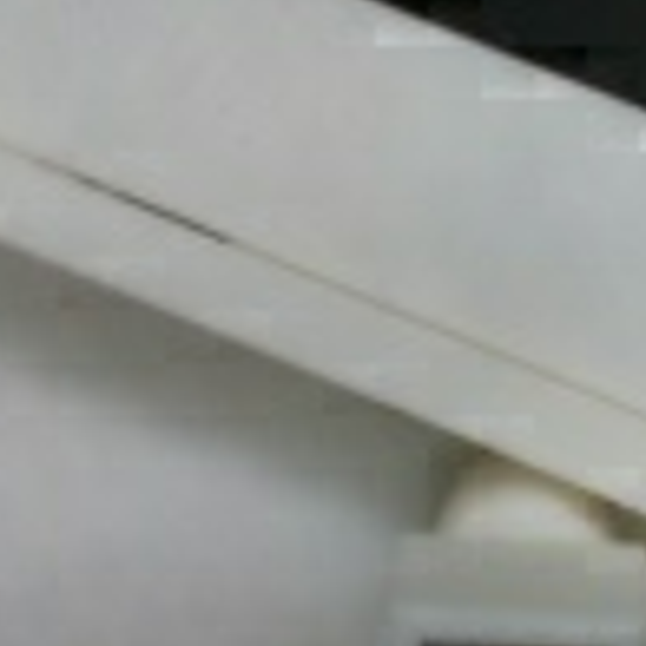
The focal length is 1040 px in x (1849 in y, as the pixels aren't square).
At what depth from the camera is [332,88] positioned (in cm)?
12.9

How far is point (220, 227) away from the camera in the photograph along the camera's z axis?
133 mm

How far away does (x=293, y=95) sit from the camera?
0.426 ft

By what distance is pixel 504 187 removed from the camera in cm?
12.5

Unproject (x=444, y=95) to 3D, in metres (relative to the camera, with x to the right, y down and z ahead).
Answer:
(0.015, -0.015, 0.126)

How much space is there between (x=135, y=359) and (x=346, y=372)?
4.3 cm

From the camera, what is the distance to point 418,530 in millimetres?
154

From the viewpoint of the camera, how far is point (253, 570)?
16.0 centimetres

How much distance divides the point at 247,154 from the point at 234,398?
1.29 inches

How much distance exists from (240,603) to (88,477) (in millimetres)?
25

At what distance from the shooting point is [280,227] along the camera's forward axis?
131 mm

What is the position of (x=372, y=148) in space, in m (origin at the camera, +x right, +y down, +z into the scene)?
(0.006, -0.012, 0.128)

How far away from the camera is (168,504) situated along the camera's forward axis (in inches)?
6.38

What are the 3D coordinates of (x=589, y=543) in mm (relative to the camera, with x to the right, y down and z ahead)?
(34, 16, 129)

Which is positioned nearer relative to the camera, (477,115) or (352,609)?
(477,115)

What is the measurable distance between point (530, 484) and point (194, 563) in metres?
0.06

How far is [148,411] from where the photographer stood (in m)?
0.16

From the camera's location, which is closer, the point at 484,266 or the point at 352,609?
the point at 484,266

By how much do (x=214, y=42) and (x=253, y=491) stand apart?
0.142 ft

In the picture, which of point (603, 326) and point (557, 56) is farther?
point (557, 56)
